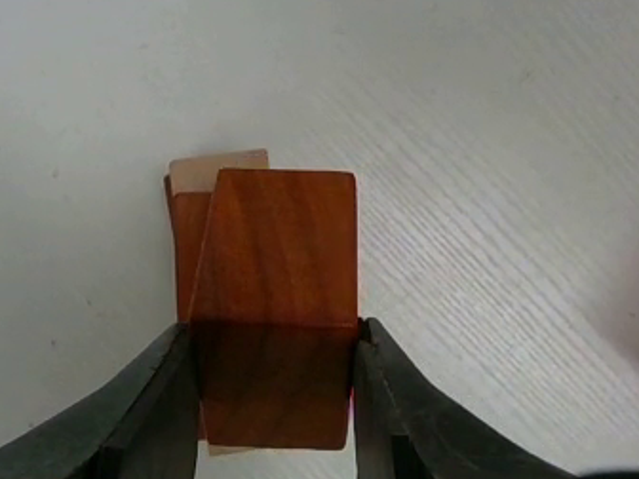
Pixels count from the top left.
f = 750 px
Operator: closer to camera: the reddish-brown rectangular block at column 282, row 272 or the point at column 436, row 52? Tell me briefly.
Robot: The reddish-brown rectangular block at column 282, row 272.
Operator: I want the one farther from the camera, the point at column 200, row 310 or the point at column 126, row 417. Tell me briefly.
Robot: The point at column 200, row 310, by depth.
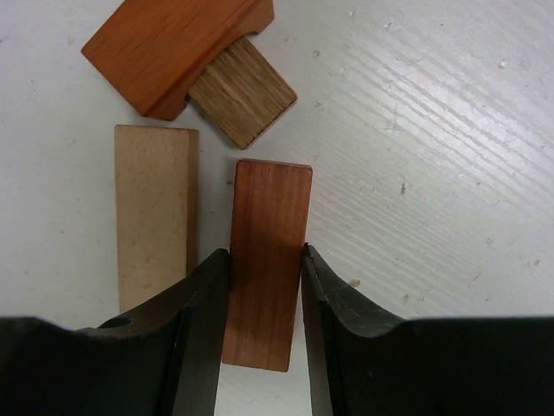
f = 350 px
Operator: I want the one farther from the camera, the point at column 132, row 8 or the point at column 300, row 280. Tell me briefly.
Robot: The point at column 300, row 280, by depth.
